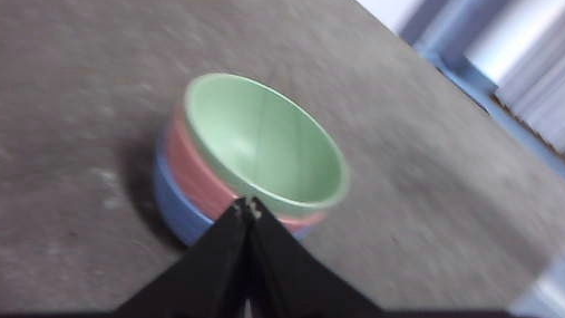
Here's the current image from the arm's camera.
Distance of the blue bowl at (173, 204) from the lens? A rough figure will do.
Looks like 37 cm.
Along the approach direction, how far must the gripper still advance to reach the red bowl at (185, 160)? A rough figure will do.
21 cm more.
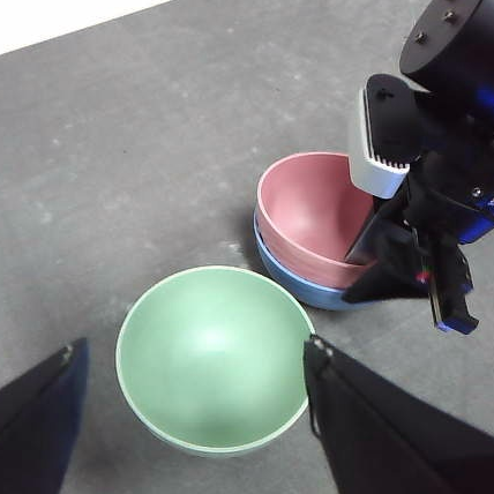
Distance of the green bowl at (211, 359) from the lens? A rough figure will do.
Looks like 45 cm.
